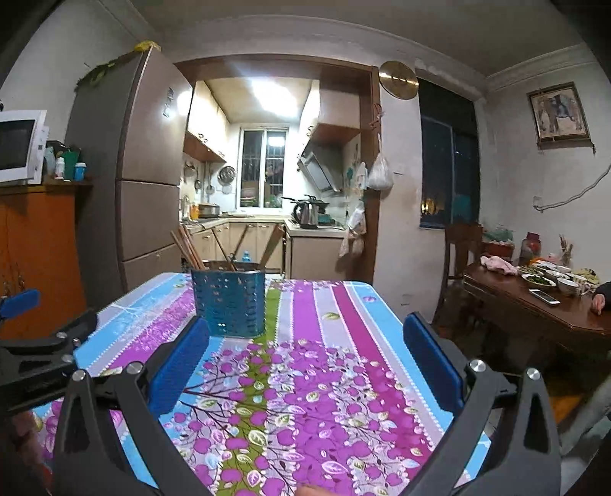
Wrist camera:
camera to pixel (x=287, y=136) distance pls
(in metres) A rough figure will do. 3.48 metres
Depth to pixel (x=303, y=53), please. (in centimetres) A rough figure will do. 127 centimetres
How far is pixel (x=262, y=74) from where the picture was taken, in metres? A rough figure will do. 1.46 metres
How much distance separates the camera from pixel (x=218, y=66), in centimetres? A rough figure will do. 126 centimetres
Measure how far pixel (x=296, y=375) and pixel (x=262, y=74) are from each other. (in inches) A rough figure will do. 79 inches
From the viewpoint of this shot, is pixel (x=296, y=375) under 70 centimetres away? yes
